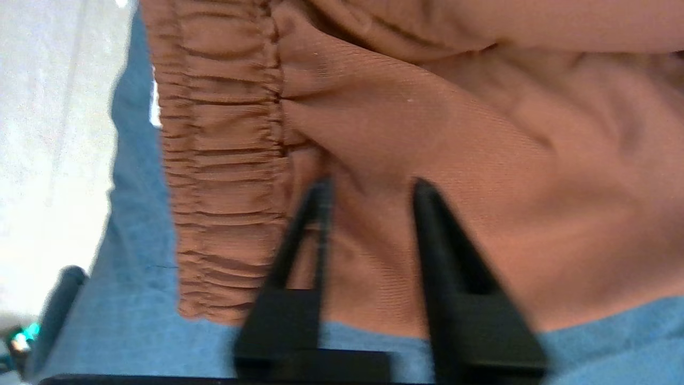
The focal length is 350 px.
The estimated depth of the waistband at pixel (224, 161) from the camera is 162 millimetres.
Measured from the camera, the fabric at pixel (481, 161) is 169 millimetres away.
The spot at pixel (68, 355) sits 211 millimetres from the camera.
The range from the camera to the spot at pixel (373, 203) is 168 millimetres.
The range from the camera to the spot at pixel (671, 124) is 188 millimetres.
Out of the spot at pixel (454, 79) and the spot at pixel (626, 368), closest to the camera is the spot at pixel (454, 79).
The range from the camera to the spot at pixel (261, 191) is 167 millimetres.
